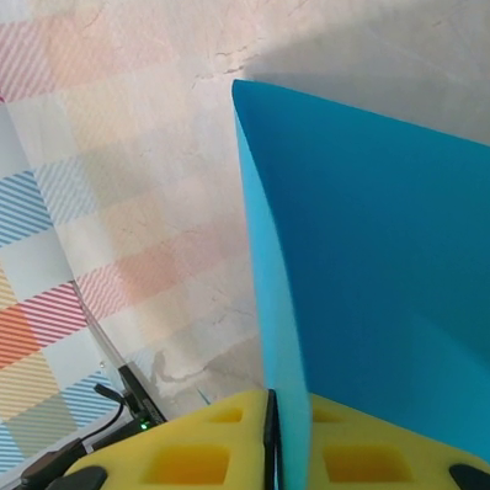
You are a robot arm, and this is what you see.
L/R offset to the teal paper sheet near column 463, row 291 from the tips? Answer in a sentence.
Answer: The lateral offset of the teal paper sheet near column 463, row 291 from the gripper fingertips is 1.3 inches right.
